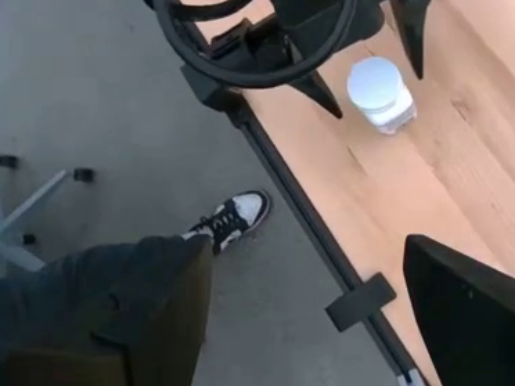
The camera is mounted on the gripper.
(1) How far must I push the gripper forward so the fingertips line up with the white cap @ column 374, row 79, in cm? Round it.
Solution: roughly 23 centimetres
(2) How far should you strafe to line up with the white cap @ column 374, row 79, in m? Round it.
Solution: 0.06 metres to the right
